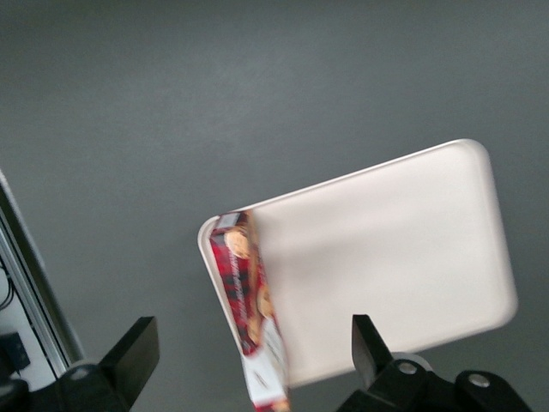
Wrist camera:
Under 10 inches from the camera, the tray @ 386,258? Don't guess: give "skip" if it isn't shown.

No

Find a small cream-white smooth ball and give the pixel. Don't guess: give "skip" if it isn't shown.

skip

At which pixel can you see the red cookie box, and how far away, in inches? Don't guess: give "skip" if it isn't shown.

250,300, 12.0 inches

